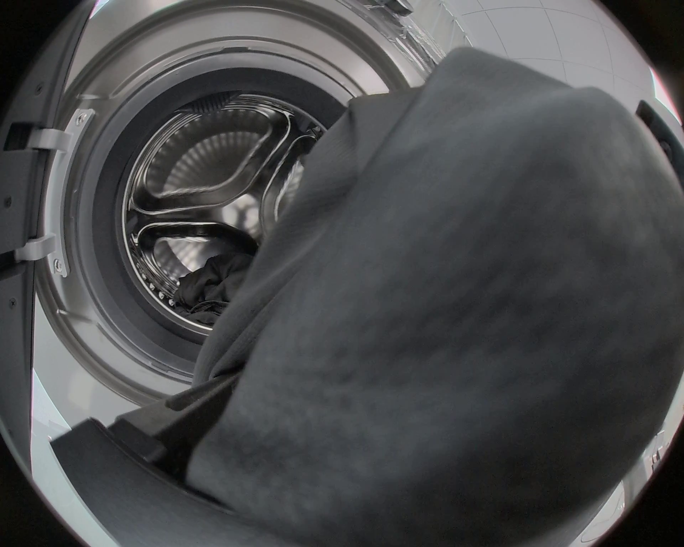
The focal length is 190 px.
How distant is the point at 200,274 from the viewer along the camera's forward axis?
26.9cm

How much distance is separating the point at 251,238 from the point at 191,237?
132 mm

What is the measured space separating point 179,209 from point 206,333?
0.902 feet

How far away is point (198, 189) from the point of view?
290mm

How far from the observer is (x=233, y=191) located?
32.5 centimetres

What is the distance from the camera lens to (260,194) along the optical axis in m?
0.36

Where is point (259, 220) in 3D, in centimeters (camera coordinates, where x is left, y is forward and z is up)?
(18.1, 37.8, 11.3)

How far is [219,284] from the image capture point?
25.9cm

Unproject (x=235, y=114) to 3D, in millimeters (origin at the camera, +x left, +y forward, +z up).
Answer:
(211, 265, 316)

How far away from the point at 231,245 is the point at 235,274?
0.456 ft

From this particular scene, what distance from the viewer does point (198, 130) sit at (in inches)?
10.06

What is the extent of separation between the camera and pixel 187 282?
260 mm

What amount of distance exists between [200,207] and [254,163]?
141 mm

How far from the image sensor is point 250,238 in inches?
15.09

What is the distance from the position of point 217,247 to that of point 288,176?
223mm

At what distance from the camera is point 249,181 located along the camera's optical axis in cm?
33.3

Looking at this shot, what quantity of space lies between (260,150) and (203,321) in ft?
1.12

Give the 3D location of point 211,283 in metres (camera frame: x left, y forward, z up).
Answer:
(0.214, 0.267, -0.018)
